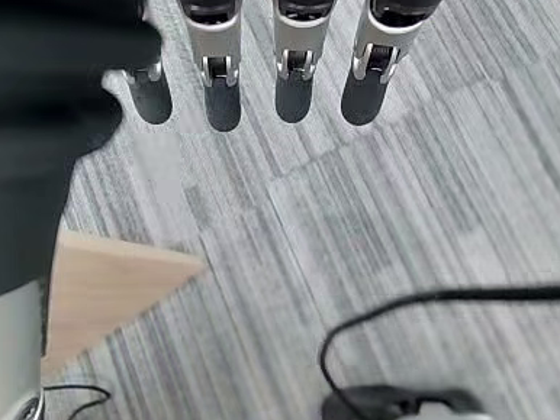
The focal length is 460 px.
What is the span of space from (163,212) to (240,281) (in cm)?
16.1

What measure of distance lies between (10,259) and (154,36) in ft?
0.13

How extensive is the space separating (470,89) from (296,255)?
307 mm

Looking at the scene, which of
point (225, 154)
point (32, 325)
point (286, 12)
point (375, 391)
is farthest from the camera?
point (225, 154)

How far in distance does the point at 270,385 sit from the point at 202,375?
0.320ft

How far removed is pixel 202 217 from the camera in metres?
0.67

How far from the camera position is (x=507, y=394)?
581mm

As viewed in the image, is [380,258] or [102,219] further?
[102,219]

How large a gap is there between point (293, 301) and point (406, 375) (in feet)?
0.53

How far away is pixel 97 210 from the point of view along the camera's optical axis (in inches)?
27.71

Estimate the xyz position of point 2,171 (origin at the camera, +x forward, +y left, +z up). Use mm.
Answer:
(52, 34, 5)

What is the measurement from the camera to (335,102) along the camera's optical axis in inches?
26.43

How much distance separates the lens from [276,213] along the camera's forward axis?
0.66 meters

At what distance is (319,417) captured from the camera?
0.60m

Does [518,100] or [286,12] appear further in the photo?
[518,100]

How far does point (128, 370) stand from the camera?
65.3 centimetres

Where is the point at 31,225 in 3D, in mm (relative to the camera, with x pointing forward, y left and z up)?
(59, 34, -2)

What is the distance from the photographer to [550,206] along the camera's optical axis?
0.61 m

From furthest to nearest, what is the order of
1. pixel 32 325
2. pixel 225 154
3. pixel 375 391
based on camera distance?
pixel 225 154 → pixel 375 391 → pixel 32 325

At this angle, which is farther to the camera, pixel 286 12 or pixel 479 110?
pixel 479 110

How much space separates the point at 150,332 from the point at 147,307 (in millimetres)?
62

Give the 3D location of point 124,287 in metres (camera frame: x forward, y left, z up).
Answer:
(0.478, 0.170, -0.085)

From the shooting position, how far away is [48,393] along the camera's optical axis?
66.6 centimetres
